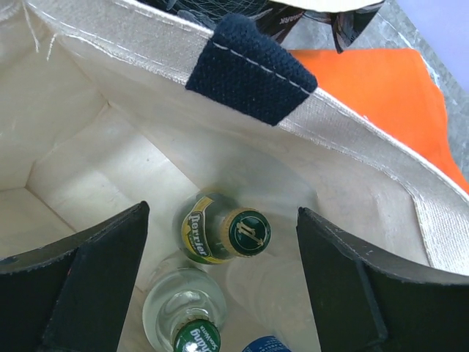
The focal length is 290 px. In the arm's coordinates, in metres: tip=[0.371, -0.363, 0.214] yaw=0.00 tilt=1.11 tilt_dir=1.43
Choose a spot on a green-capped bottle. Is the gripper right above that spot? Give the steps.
Green-capped bottle: at (237, 225)
Where the gripper would land: (201, 219)
Error right in the picture ≈ 0.011 m
Error up in the picture ≈ -0.006 m
Picture right, in the arm's axes = (cos(yaw), sin(yaw)) = (cos(0.00), sin(0.00)) = (1.000, 0.000)
Picture up, in the arm's axes = (-sin(yaw), cos(yaw)) = (0.000, 1.000)
Move = error right × picture right + error up × picture up = 0.011 × (1.000, 0.000) + (-0.006) × (0.000, 1.000) = (0.011, -0.006) m
Target = tip + move = (0.371, -0.363) + (0.011, -0.006) = (0.382, -0.369) m
Distance to move = √(0.011² + (-0.006)²) = 0.013 m
Lined up (within 0.02 m)? 0.013 < 0.02, so yes
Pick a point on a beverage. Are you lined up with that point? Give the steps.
Beverage: at (185, 306)
Where the gripper would land: (201, 219)
Error right in the picture ≈ -0.010 m
Error up in the picture ≈ -0.058 m
Picture right, in the arm's axes = (cos(yaw), sin(yaw)) = (cos(0.00), sin(0.00)) = (1.000, 0.000)
Picture up, in the arm's axes = (-sin(yaw), cos(yaw)) = (0.000, 1.000)
Move = error right × picture right + error up × picture up = -0.010 × (1.000, 0.000) + (-0.058) × (0.000, 1.000) = (-0.010, -0.058) m
Target = tip + move = (0.371, -0.363) + (-0.010, -0.058) = (0.361, -0.421) m
Distance to move = √((-0.010)² + (-0.058)²) = 0.059 m
Lined up (within 0.02 m)? 0.059 ≥ 0.02, so no
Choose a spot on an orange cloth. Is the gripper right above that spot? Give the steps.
Orange cloth: at (386, 84)
Where the gripper would land: (201, 219)
Error right in the picture ≈ 0.272 m
Error up in the picture ≈ 0.203 m
Picture right, in the arm's axes = (cos(yaw), sin(yaw)) = (cos(0.00), sin(0.00)) = (1.000, 0.000)
Picture up, in the arm's axes = (-sin(yaw), cos(yaw)) = (0.000, 1.000)
Move = error right × picture right + error up × picture up = 0.272 × (1.000, 0.000) + 0.203 × (0.000, 1.000) = (0.272, 0.203) m
Target = tip + move = (0.371, -0.363) + (0.272, 0.203) = (0.643, -0.160) m
Distance to move = √(0.272² + 0.203²) = 0.339 m
Lined up (within 0.02 m)? 0.339 ≥ 0.02, so no
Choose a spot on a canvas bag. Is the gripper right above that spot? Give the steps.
Canvas bag: at (105, 132)
Where the gripper would land: (201, 219)
Error right in the picture ≈ -0.090 m
Error up in the picture ≈ 0.097 m
Picture right, in the arm's axes = (cos(yaw), sin(yaw)) = (cos(0.00), sin(0.00)) = (1.000, 0.000)
Picture up, in the arm's axes = (-sin(yaw), cos(yaw)) = (0.000, 1.000)
Move = error right × picture right + error up × picture up = -0.090 × (1.000, 0.000) + 0.097 × (0.000, 1.000) = (-0.090, 0.097) m
Target = tip + move = (0.371, -0.363) + (-0.090, 0.097) = (0.281, -0.266) m
Distance to move = √((-0.090)² + 0.097²) = 0.132 m
Lined up (within 0.02 m)? 0.132 ≥ 0.02, so no
